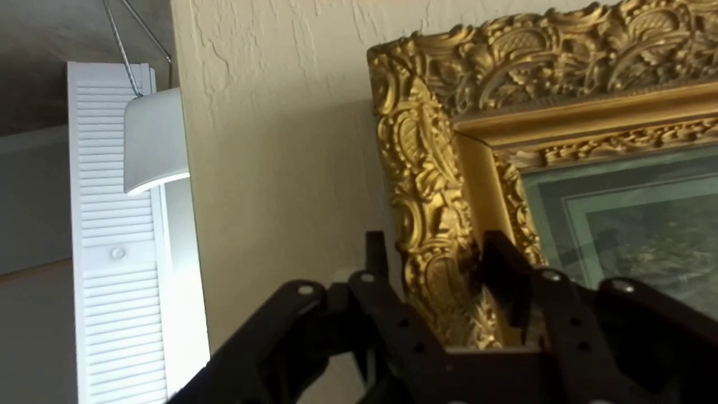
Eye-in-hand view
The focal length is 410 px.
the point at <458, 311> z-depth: 15.2 centimeters.
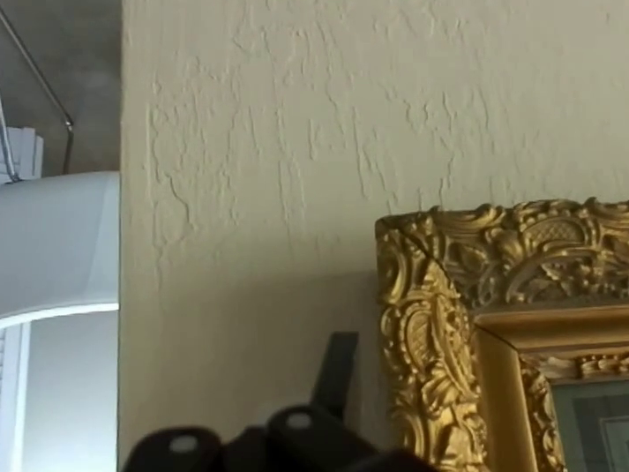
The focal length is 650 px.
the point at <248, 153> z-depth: 31.7 centimeters.
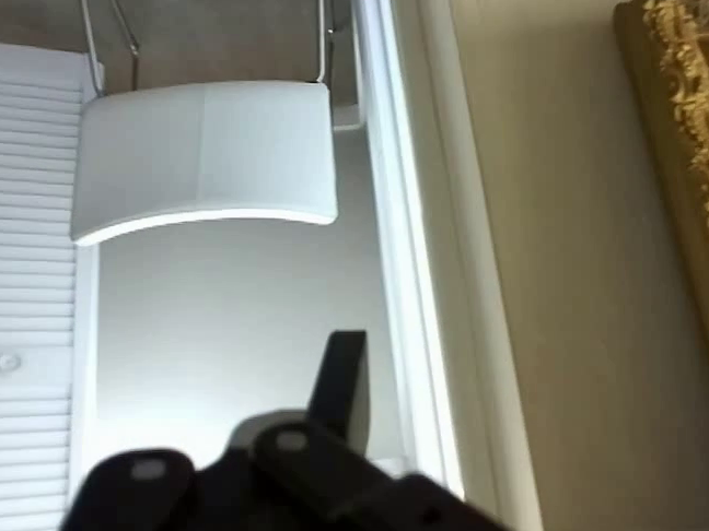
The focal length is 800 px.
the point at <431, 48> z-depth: 49.6 centimeters.
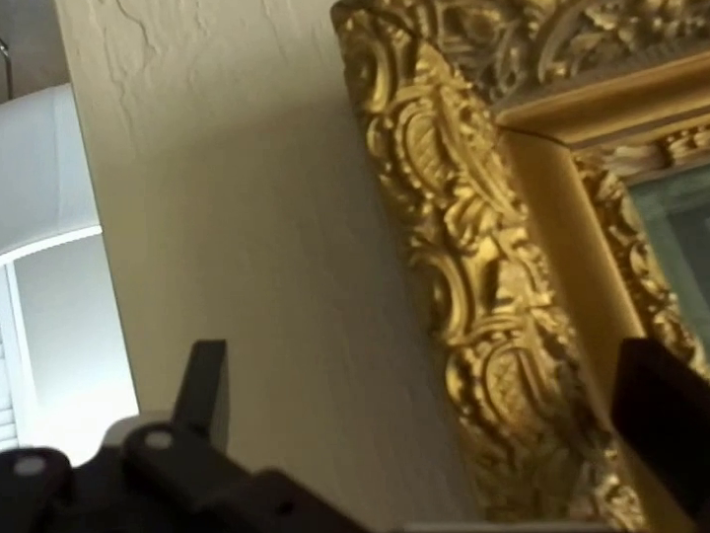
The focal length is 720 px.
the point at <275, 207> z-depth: 23.1 centimeters.
